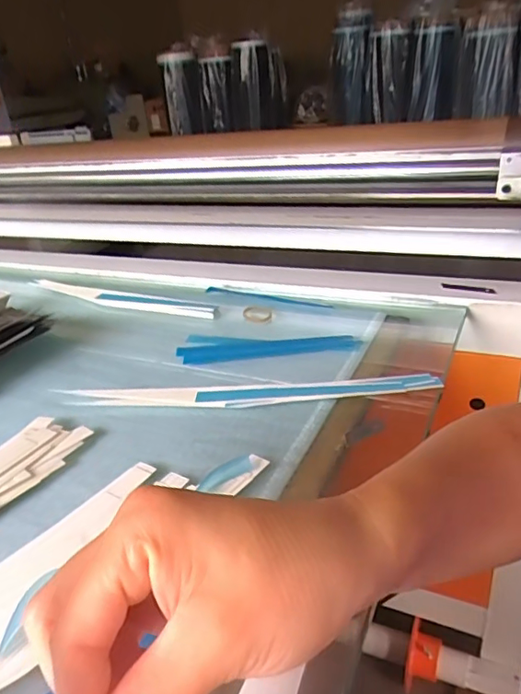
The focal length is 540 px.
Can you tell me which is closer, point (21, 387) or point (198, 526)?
point (198, 526)

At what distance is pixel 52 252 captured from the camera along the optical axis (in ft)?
3.701

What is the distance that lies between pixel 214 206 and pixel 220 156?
0.108 metres

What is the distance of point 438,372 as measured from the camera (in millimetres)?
784

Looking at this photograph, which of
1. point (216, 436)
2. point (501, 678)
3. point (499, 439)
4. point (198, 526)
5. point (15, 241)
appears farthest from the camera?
point (15, 241)

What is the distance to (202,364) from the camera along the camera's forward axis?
0.642 metres

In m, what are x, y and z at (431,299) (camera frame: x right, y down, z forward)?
(0.236, -0.066, 0.745)

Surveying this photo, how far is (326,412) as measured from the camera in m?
0.524

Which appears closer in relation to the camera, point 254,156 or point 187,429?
point 187,429

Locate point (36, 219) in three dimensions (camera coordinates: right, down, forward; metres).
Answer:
(-0.452, -0.257, 1.084)

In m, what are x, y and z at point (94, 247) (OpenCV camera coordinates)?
(-0.327, -0.196, 1.058)

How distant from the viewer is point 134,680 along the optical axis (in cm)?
16.8

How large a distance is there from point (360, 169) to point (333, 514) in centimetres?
61.1

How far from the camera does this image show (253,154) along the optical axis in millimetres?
823

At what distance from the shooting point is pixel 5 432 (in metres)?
0.556

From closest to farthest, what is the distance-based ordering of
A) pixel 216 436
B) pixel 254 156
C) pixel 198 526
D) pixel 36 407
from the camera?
1. pixel 198 526
2. pixel 216 436
3. pixel 36 407
4. pixel 254 156

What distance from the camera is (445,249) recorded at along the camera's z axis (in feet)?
2.441

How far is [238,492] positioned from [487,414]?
8.29 inches

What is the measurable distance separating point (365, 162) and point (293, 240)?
166 millimetres

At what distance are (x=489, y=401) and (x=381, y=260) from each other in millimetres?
262

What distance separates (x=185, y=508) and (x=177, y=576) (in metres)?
0.022

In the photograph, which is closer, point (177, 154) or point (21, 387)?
point (21, 387)

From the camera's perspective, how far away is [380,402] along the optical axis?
1.746ft
